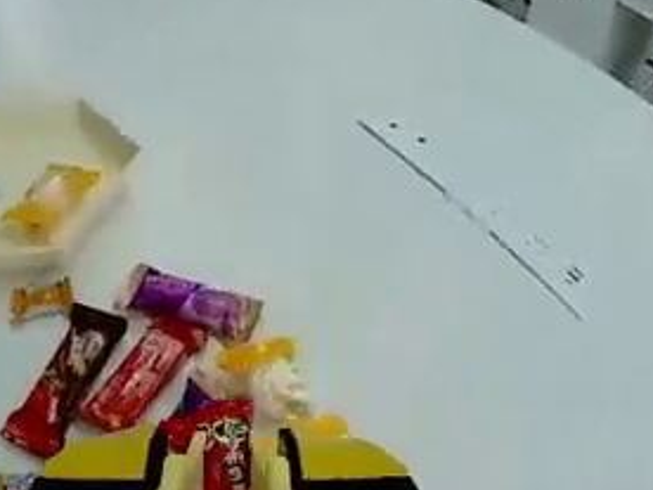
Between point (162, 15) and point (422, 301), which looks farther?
point (162, 15)

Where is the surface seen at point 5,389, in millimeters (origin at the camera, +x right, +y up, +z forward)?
(-181, -88, 239)

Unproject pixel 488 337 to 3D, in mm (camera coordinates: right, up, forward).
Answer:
(116, -65, 337)

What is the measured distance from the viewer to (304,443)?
0.097 meters

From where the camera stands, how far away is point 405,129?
509mm

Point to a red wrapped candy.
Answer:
(221, 462)

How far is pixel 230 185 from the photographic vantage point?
39.9cm

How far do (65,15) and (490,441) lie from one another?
2.430 ft

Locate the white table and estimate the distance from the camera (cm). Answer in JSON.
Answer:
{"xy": [613, 330], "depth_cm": 36.1}

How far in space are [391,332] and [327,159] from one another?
0.185 meters

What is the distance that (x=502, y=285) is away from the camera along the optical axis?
37.5cm

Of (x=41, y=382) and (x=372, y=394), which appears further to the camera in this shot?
(x=372, y=394)

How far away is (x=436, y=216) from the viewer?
1.367ft

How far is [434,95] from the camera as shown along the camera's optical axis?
577 mm

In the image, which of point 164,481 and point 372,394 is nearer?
point 164,481

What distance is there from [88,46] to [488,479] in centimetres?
61.9

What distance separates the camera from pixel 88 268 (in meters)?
0.312

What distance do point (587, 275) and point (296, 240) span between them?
26.0cm

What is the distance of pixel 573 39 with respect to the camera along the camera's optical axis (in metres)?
1.954
